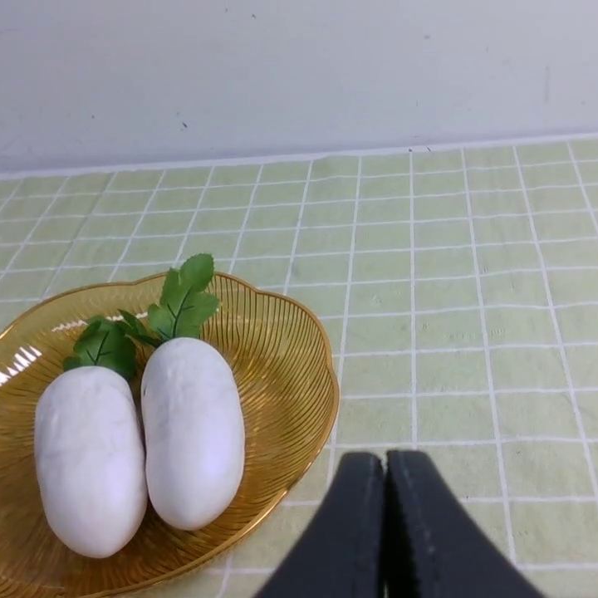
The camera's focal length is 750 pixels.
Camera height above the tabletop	0.339 meters
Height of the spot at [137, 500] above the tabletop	0.032 meters
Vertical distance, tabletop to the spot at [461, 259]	0.000 meters
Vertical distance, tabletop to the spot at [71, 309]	0.041 meters
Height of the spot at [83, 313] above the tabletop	0.038 meters
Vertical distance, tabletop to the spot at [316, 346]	0.030 meters
